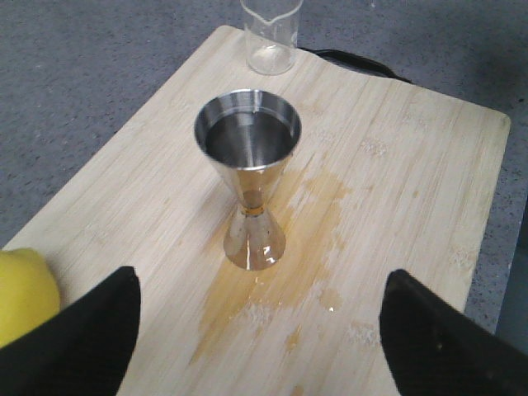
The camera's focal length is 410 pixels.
Sideways bump of the lemon with the gripper: trailing edge is right or left, camera view?
Answer: right
If the camera were pointing due south, would the jigger be east or west of the lemon?
Answer: west
Would the wooden board at pixel (385, 189) be right of centre in a horizontally flipped copy of this image?
Answer: no
If a gradient fades the image to black at its top edge, which of the jigger or the lemon would be dimmed more?
Answer: the jigger
